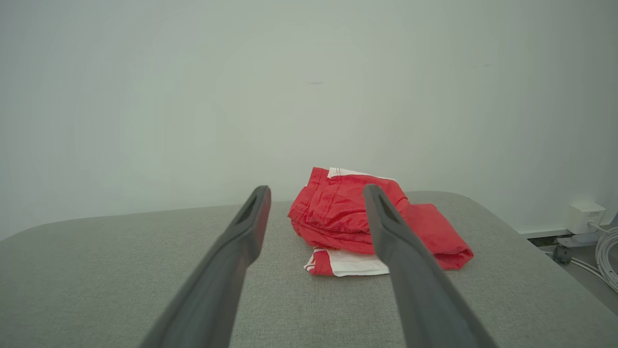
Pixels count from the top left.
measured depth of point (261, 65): 511mm
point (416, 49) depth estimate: 515mm
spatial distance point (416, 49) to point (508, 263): 443mm
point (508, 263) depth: 301mm
